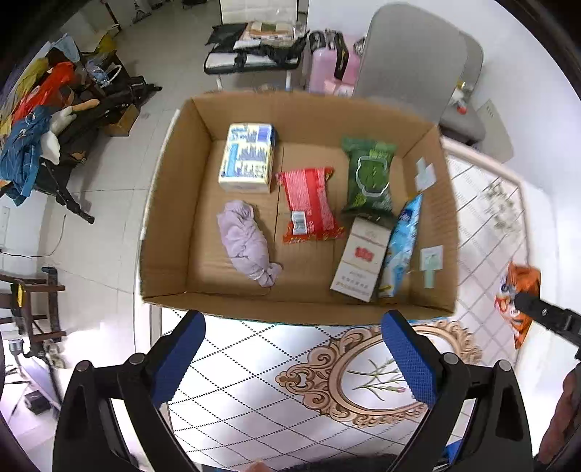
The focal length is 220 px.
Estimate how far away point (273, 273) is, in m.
0.28
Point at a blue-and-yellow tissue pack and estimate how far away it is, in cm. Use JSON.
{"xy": [249, 151], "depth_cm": 26.3}
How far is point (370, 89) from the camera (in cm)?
63.6
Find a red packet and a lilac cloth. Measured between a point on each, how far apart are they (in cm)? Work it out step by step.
Red packet: at (313, 222), depth ≈ 27.9 cm
Lilac cloth: at (243, 240), depth ≈ 25.1 cm
Gap across the image ≈ 8.6 cm
Depth gap = 27.9 - 25.1 = 2.8 cm
Straight-line distance = sqrt(gap across the image^2 + depth gap^2) = sqrt(8.6^2 + 2.8^2) = 9.0 cm
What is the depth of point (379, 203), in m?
0.27
